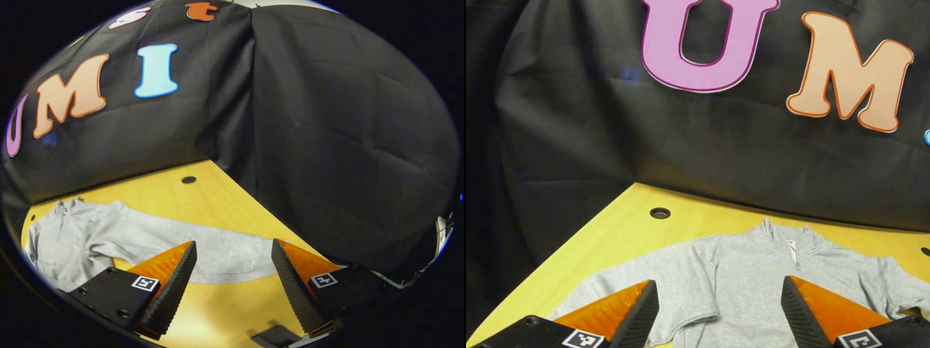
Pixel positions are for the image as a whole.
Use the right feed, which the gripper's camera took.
is pixel <679, 147> closer than 200 cm to the camera
Answer yes or no. Yes
Depth order question: does pixel <548, 129> come after pixel <784, 56> going away from the camera? Answer yes or no. Yes
Estimate the distance between the camera and pixel <629, 69>. I need it in cm. Just the number. 55.1
Distance of pixel <700, 182> relative to the worktop seen at <601, 241>? I need it in cm. Just the number. 30.9
